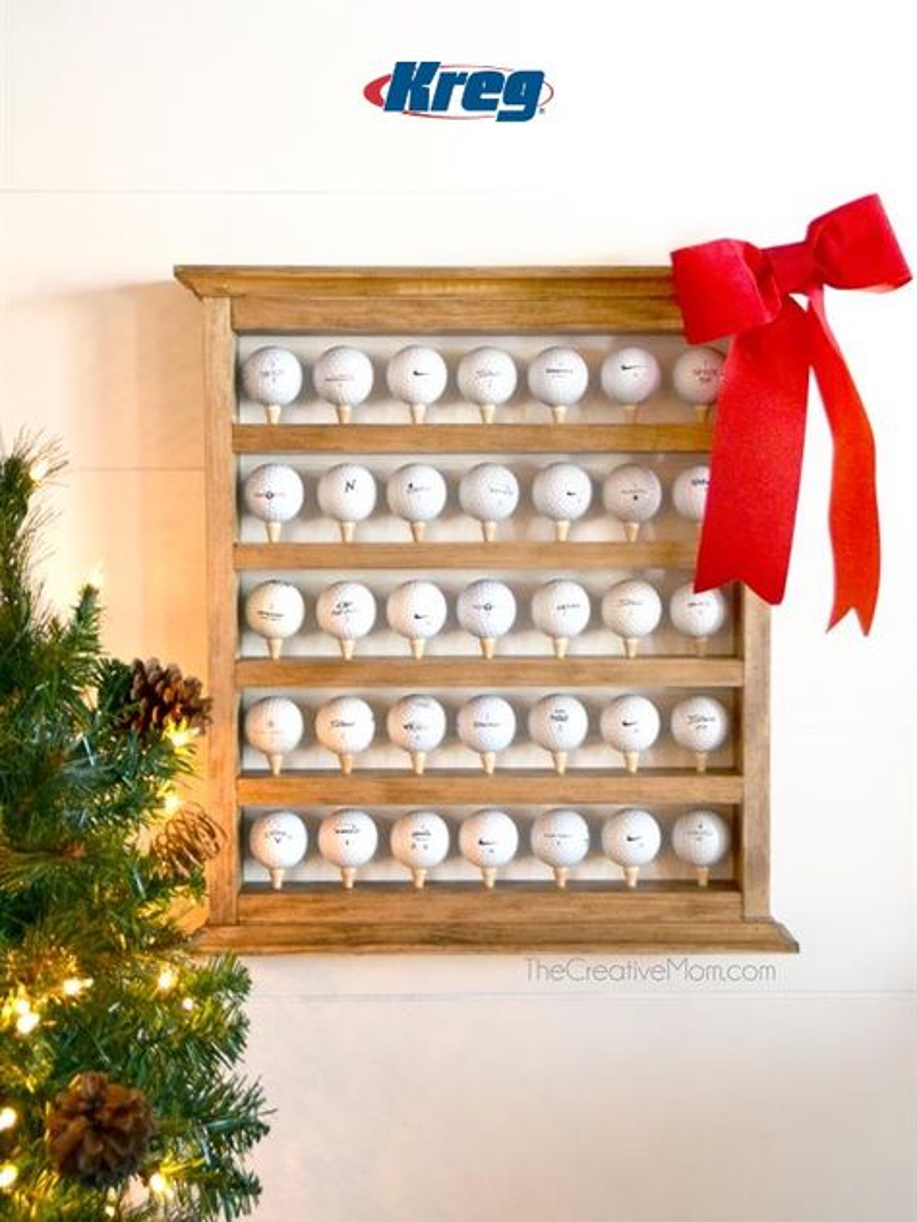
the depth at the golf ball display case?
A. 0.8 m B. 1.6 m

B

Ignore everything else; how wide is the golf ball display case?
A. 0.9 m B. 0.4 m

B

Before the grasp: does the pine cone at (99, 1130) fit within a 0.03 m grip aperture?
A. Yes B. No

B

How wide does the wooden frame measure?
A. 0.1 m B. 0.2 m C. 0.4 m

C

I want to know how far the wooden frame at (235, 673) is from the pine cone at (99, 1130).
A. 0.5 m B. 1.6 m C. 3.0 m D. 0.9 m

A

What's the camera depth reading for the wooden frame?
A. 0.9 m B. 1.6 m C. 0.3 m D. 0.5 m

B

